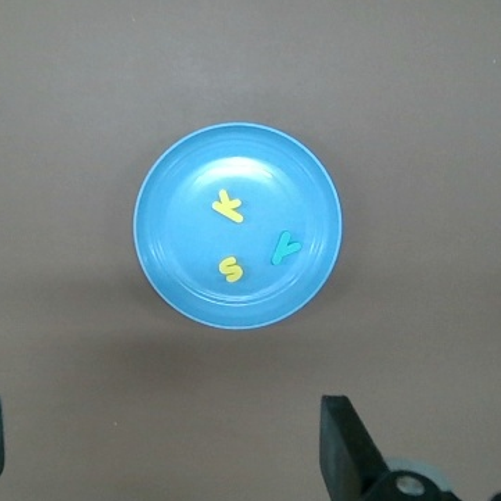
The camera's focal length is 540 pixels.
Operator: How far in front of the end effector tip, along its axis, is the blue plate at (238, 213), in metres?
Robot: 0.367
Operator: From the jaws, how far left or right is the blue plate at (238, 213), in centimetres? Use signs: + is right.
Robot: 5.0
